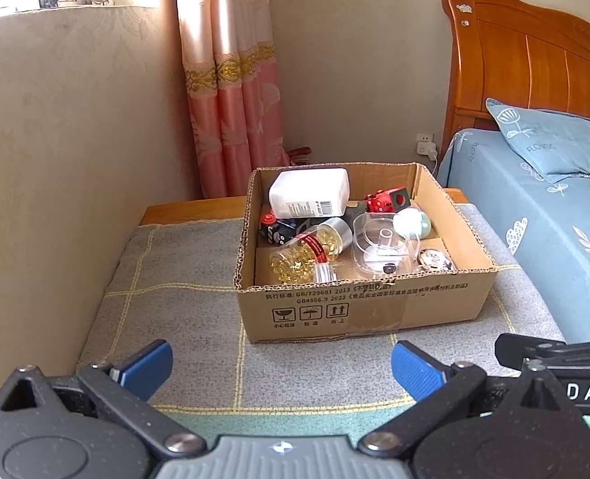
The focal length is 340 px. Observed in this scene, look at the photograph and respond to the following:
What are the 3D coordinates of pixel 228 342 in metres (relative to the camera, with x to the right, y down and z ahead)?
(-0.067, 0.104, 0.328)

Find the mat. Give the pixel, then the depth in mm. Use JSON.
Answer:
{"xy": [177, 294], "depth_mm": 377}

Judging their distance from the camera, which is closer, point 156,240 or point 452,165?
point 156,240

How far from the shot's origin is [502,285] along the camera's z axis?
37.7cm

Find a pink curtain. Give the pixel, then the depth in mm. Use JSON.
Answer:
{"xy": [232, 95], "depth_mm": 668}

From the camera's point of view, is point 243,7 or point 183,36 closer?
point 183,36

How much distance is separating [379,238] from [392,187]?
13.4cm

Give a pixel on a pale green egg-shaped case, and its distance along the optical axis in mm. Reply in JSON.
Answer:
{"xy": [411, 224], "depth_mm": 421}

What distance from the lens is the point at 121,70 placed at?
42.6 centimetres

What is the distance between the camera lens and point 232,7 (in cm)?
56.2

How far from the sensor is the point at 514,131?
1.026 meters

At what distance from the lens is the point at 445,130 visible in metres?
1.305

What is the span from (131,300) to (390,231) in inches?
13.19

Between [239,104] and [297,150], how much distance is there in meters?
0.757

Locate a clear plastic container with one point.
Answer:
(381, 240)

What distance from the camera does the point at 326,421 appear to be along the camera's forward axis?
0.259 m

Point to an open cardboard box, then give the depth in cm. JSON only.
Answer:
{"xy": [359, 308], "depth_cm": 30.1}

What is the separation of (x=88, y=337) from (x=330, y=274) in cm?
28.5

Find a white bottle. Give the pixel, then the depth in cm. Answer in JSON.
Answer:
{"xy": [309, 193], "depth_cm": 38.7}

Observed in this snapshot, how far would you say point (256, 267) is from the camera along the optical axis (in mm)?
390

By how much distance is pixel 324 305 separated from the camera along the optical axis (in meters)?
0.296

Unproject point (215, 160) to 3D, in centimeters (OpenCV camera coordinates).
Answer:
(-18.3, -18.4, 75.1)

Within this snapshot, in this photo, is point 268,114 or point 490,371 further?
point 268,114
